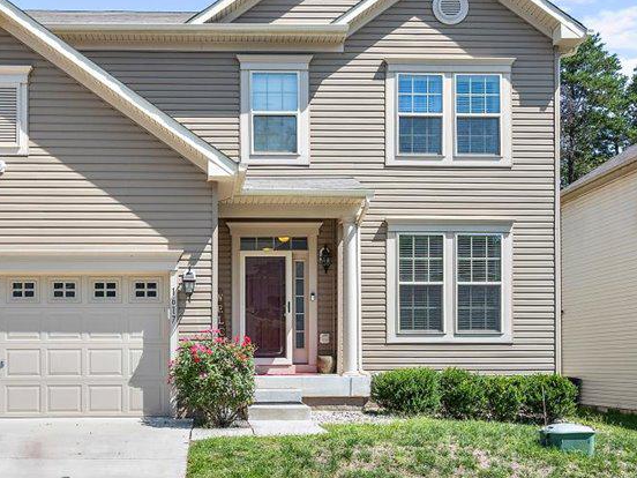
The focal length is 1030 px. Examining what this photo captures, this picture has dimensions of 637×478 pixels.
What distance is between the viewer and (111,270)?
47.0 ft

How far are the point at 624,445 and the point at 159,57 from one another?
9.68m

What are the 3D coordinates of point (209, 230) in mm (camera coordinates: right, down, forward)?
(-1545, -123, 14497)

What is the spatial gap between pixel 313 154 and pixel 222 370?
16.6 ft

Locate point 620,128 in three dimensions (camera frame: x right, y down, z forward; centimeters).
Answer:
(1366, -503, 4758)

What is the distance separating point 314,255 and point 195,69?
375cm

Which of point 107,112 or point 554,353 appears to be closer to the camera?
point 107,112

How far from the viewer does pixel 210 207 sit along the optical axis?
47.6 feet

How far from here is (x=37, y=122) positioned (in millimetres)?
14188

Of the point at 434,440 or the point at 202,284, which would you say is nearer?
the point at 434,440

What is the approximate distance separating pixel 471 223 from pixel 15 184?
7649mm

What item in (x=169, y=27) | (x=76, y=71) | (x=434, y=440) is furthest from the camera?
(x=169, y=27)

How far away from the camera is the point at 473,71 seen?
17698 millimetres

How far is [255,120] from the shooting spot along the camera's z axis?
17358mm

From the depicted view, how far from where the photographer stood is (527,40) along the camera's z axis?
703 inches

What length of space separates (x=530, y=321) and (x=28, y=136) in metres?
8.84

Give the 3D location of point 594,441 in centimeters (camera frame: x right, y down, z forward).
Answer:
(308, 226, 1183)

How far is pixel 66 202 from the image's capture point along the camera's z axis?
1422 cm

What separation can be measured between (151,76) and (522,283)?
7.17 meters

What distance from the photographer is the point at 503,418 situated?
1663cm

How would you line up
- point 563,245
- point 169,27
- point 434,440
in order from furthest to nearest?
1. point 563,245
2. point 169,27
3. point 434,440

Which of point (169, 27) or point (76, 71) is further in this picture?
point (169, 27)

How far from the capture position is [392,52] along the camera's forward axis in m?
17.6
